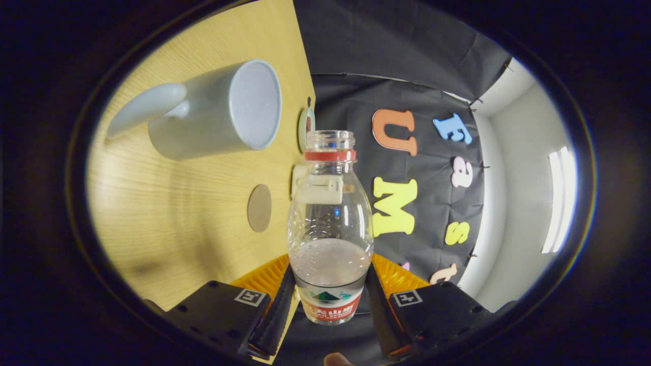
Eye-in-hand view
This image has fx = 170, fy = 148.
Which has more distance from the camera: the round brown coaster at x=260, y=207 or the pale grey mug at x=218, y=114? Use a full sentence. As for the pale grey mug at x=218, y=114 and the round brown coaster at x=260, y=207, the farther away is the round brown coaster.
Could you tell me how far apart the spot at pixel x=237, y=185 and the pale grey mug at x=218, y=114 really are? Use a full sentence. The direct distance between the spot at pixel x=237, y=185 and the pale grey mug at x=218, y=114 works out to 20.7 centimeters.
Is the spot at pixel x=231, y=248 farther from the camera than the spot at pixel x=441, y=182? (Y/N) N
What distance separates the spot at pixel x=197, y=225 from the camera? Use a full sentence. From the viewpoint of this photo, the spot at pixel x=197, y=225 is 15.3 centimeters away.
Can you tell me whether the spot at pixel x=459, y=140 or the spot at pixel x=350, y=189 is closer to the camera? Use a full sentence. Comparing the spot at pixel x=459, y=140 and the spot at pixel x=350, y=189, the smaller distance from the camera belongs to the spot at pixel x=350, y=189.
